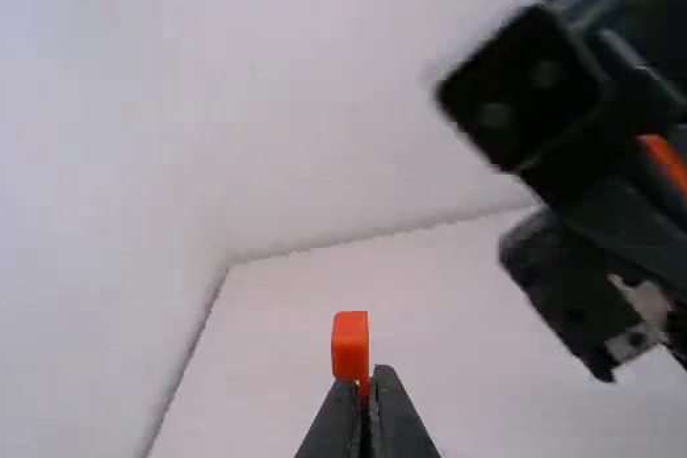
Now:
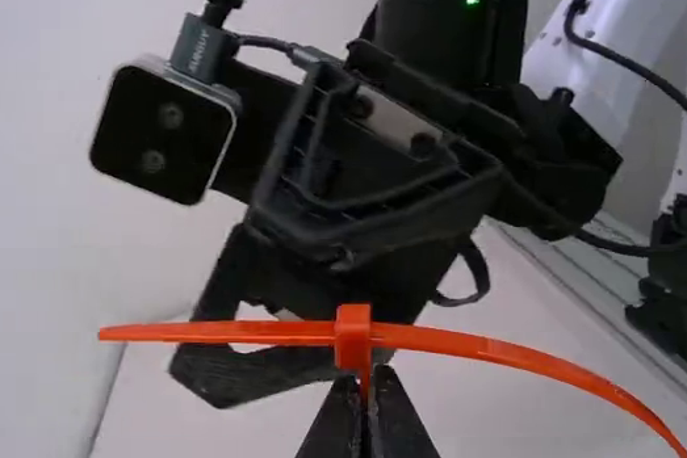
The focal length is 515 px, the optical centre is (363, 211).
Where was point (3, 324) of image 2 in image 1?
[139, 231]
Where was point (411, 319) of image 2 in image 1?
moved
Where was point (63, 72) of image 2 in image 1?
[219, 18]
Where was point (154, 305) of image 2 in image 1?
[256, 241]
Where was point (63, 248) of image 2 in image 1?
[190, 176]
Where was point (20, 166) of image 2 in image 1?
[168, 96]
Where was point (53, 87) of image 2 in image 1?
[208, 29]
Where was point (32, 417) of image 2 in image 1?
[151, 315]
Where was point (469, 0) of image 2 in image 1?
moved
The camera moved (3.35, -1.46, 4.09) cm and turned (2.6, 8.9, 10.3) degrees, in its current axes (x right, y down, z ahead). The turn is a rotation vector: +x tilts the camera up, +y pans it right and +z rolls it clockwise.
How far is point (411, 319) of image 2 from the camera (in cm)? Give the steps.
Same point in image 1: it moved, so can't triangulate
Estimated depth ≈ 17.0 cm
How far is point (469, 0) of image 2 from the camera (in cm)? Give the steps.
Same point in image 1: it moved, so can't triangulate
Estimated depth ≈ 22.0 cm
